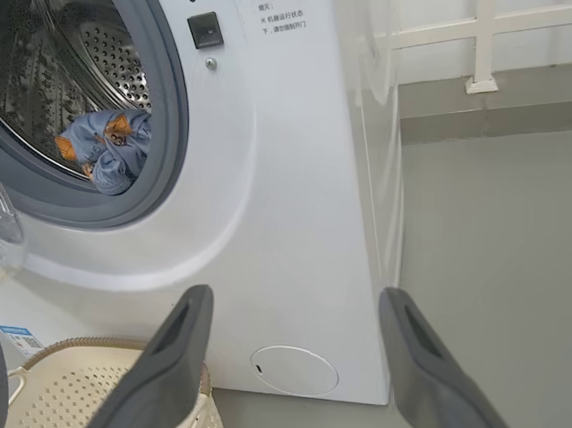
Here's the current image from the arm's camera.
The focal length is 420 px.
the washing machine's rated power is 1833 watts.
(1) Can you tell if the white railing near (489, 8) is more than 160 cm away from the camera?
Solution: no
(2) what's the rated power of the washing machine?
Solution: 1833 watts
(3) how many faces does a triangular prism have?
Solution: five faces
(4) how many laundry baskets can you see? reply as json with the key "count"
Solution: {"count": 1}
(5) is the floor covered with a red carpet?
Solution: no, the floor is plain and grey.
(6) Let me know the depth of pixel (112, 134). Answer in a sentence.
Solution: It's roughly 44.3 cm from the lens.
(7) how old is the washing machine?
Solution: i can't tell the machine's age from this photo.
